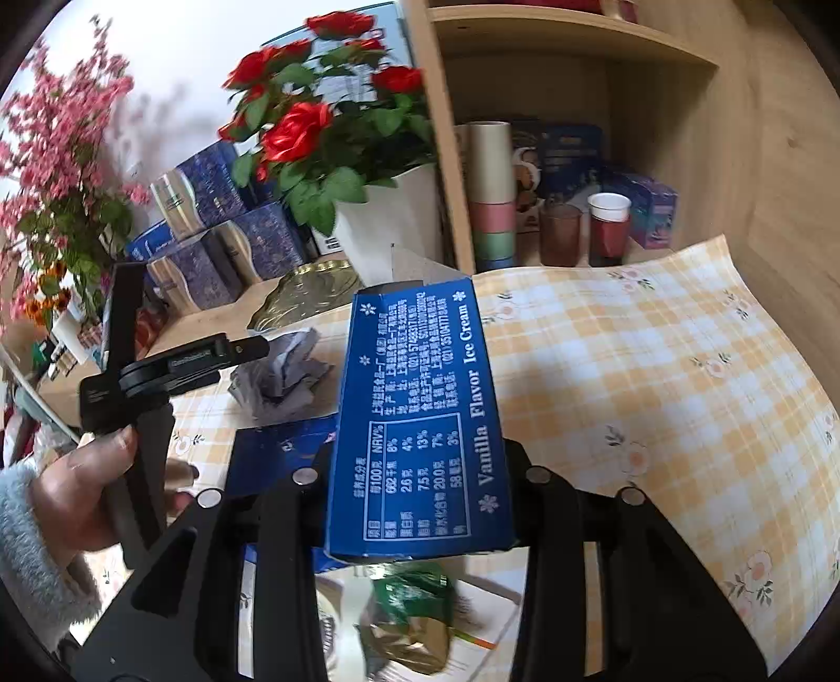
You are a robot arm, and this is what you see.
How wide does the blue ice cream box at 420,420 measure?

~4.5 centimeters.

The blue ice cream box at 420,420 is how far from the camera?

~8.6 centimeters.

